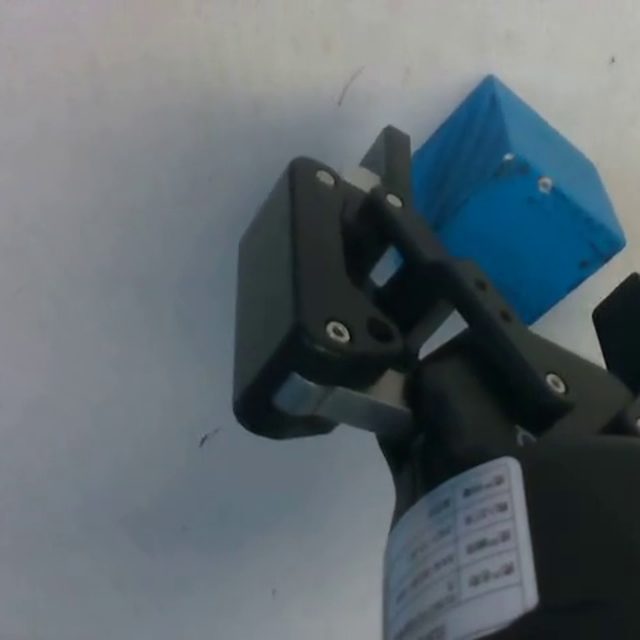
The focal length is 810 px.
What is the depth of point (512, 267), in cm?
23.6
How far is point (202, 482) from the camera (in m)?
0.37
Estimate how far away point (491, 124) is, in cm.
22.9
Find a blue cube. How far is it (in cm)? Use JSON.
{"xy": [514, 200], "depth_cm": 22.0}
